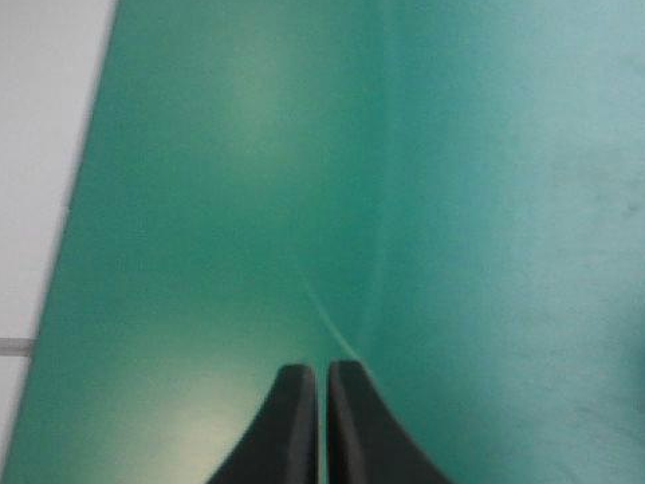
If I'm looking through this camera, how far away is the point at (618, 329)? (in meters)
0.322 meters
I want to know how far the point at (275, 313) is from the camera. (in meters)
0.365 meters
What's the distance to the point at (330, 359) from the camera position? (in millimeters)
351 millimeters
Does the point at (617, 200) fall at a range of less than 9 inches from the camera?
no
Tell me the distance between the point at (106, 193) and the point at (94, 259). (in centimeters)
4.2 centimeters
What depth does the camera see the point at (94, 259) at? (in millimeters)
401 millimeters
